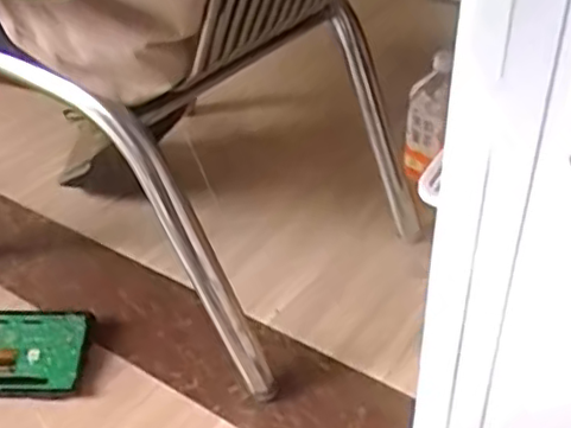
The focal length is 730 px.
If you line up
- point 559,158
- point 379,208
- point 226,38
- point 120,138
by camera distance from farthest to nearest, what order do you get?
point 379,208
point 120,138
point 226,38
point 559,158

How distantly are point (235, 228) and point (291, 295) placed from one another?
6.64 inches

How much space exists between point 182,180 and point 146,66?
1.615ft

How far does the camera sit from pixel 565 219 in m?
0.331

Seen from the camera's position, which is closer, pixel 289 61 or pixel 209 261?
pixel 209 261

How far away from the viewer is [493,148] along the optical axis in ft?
1.068

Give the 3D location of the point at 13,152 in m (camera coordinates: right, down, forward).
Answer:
(-0.504, -0.114, 1.343)

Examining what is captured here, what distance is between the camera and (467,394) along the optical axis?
0.423 m

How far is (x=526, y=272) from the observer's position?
0.356 metres

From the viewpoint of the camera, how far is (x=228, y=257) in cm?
110.3

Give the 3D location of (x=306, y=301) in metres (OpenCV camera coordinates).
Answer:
(0.030, 0.122, 1.025)

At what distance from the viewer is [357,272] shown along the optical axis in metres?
1.061

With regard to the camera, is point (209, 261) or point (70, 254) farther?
point (70, 254)

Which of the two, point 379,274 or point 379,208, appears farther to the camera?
point 379,208

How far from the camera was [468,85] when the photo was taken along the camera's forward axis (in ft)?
1.032

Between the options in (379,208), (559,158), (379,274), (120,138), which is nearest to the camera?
(559,158)

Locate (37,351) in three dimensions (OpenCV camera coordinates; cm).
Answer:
(-32.1, 17.8, 93.8)

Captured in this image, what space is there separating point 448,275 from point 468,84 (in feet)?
0.373

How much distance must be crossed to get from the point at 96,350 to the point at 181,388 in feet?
0.463

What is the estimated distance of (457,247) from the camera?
372mm

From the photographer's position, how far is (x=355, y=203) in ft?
3.939

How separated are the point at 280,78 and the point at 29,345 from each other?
77.3 cm

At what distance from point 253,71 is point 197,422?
775mm
